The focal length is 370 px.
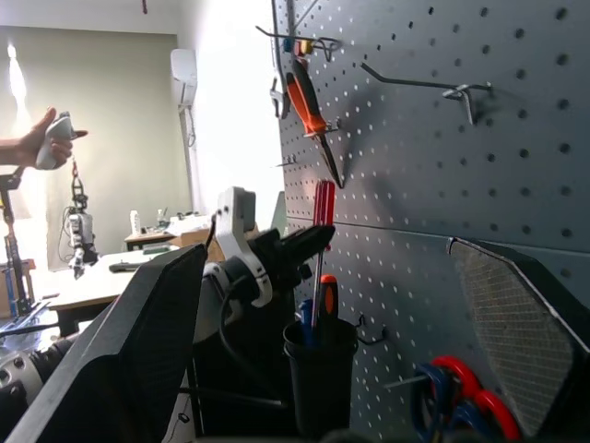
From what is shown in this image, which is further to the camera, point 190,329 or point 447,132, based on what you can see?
point 447,132

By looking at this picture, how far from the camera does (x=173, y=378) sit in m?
0.077

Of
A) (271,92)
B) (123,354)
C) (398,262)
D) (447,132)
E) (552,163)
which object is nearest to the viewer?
(123,354)

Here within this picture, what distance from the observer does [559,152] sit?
0.191 metres

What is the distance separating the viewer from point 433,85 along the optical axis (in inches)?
10.35

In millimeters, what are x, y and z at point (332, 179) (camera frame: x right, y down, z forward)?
(52, -56, 469)

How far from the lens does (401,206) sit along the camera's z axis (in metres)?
0.334

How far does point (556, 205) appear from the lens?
195 millimetres

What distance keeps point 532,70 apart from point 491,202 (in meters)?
0.081

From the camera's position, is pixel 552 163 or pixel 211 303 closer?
pixel 552 163

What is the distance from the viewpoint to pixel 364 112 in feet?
1.235

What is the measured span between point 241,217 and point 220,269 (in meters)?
0.059

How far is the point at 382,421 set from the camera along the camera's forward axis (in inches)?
15.82

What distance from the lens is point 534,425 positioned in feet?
0.227

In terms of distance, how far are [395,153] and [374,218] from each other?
0.251 ft

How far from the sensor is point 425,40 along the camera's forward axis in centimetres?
26.8

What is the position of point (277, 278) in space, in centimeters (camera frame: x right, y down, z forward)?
(-1.5, 5.8, 37.8)

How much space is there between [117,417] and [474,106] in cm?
25.2

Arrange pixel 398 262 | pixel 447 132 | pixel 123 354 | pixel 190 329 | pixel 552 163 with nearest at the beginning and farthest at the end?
1. pixel 123 354
2. pixel 190 329
3. pixel 552 163
4. pixel 447 132
5. pixel 398 262

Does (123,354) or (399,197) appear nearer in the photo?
(123,354)

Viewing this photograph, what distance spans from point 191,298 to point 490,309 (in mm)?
73

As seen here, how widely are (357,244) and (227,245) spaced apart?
0.150m

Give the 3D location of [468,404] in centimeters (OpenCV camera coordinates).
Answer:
(12.5, 12.8, 25.4)
